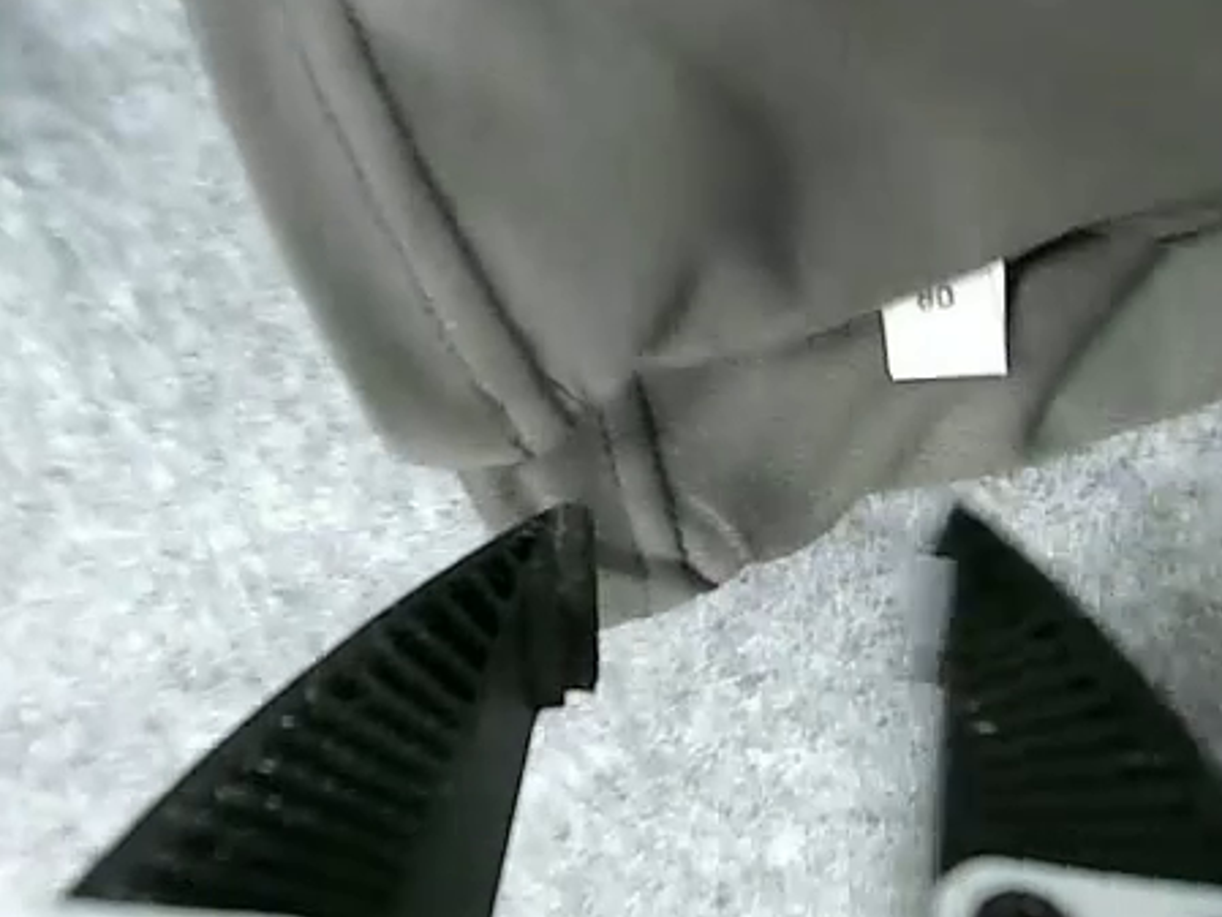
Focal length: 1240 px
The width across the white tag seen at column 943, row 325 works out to 17 millimeters.
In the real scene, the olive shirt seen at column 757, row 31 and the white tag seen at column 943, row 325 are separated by 47 millimeters, point to point.
